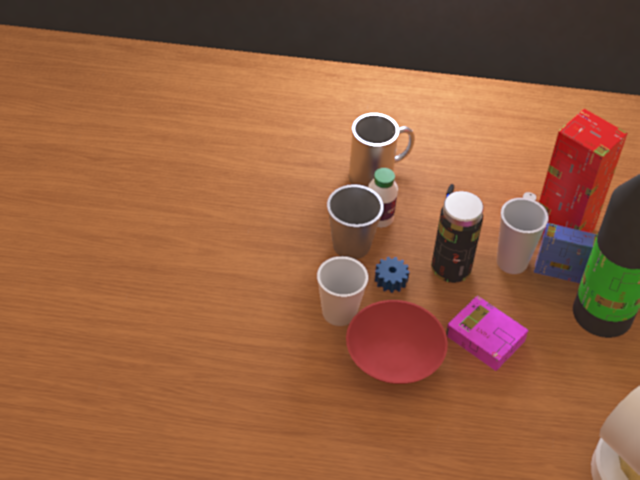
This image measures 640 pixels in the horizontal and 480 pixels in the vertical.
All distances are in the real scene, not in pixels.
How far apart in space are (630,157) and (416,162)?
1.165 ft

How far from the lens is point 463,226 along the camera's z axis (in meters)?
1.54

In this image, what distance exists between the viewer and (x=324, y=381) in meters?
1.52

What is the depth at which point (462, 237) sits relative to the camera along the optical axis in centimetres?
155.5

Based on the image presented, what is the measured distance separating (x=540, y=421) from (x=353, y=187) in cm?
43.0

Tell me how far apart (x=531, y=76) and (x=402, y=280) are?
24.29 inches

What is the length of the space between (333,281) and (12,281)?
1.528 feet

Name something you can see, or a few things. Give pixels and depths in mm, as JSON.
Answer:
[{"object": "bottle", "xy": [386, 194], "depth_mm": 1655}, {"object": "cup", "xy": [343, 283], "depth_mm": 1588}]

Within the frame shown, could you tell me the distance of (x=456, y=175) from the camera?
5.855 ft

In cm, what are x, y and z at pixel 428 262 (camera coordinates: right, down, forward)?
(16.2, 3.4, 166.4)

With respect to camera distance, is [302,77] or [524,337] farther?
[302,77]

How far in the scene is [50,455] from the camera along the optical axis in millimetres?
1431

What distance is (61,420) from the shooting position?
4.806 feet

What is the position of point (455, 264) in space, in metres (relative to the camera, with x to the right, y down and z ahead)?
(0.195, 0.035, 1.601)

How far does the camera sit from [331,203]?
1627mm

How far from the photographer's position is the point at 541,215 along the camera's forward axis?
160.7 centimetres

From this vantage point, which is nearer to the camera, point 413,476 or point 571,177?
point 413,476

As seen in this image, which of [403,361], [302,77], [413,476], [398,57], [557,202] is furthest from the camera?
[398,57]
